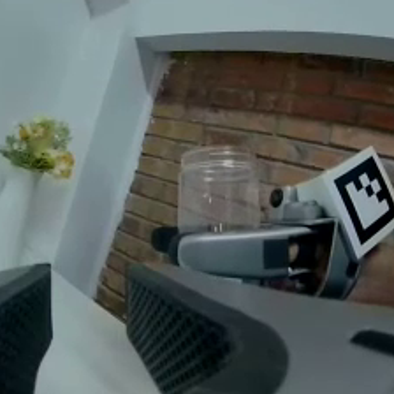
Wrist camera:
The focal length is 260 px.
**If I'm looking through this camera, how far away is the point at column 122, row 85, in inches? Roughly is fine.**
25 in

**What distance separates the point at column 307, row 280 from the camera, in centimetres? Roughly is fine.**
21 cm

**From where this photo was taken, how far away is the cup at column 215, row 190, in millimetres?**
230 mm

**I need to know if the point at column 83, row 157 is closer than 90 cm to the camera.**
yes

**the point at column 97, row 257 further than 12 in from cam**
yes

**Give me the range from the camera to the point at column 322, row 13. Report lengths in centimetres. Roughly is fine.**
50 cm

